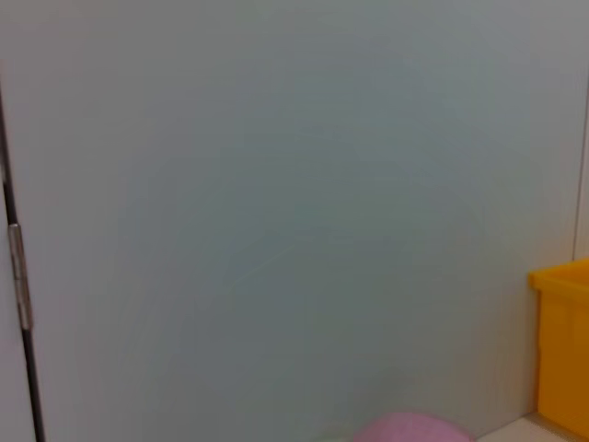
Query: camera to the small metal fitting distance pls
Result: 23.3 centimeters
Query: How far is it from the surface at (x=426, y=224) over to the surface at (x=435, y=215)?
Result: 0.9 centimeters
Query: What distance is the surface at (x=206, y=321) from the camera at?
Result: 28.3 centimeters
